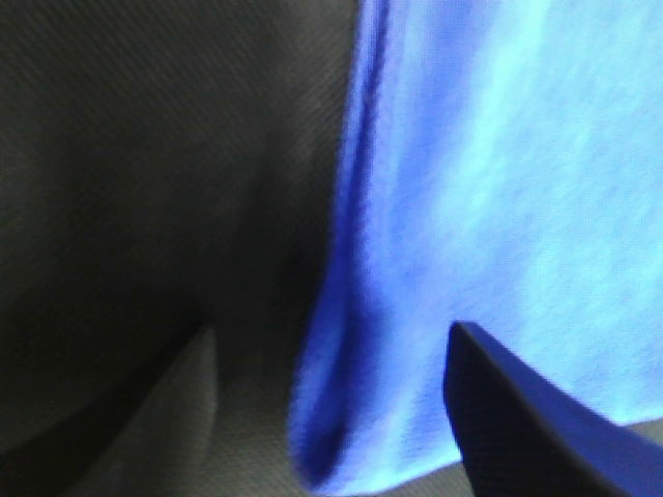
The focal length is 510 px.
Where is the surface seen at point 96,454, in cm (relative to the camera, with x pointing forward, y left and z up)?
(6.8, 3.1, -3.0)

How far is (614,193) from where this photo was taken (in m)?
0.156

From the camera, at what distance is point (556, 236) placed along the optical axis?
5.90 inches

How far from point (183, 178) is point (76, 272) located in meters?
0.029

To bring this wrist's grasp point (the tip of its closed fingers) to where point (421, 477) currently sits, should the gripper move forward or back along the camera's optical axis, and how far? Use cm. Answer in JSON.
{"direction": "forward", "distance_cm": 3.1}

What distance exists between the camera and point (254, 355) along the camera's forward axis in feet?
0.409

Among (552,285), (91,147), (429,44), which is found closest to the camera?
(91,147)

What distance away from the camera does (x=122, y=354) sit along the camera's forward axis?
0.112m

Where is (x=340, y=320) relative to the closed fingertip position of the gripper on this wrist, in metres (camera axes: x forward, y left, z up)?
(0.009, -0.003, 0.008)

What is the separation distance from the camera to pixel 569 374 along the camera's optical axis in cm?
15.7

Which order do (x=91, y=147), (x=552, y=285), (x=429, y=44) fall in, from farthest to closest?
(x=552, y=285) → (x=429, y=44) → (x=91, y=147)

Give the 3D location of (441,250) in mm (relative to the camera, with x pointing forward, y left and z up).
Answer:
(135, -30, -6)

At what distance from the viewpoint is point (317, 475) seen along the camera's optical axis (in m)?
0.133

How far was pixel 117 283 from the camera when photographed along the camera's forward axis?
4.29 inches

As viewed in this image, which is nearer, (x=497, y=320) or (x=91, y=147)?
(x=91, y=147)

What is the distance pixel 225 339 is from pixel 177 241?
0.085 feet

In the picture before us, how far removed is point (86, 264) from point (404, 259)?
74 mm

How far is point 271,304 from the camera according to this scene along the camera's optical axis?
4.89 inches

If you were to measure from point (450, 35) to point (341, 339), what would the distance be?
80 mm

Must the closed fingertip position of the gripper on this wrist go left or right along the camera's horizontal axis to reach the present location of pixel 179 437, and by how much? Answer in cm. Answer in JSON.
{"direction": "left", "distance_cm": 2.7}

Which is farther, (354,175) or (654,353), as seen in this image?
(654,353)

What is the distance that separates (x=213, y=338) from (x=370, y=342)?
0.040 metres

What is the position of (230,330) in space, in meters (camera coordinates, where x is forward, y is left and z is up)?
(0.121, 0.023, -0.025)

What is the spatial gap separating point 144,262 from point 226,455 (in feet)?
0.173

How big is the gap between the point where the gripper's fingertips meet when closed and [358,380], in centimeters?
1.5

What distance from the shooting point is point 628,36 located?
0.148 meters

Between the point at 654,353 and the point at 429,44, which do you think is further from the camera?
the point at 654,353
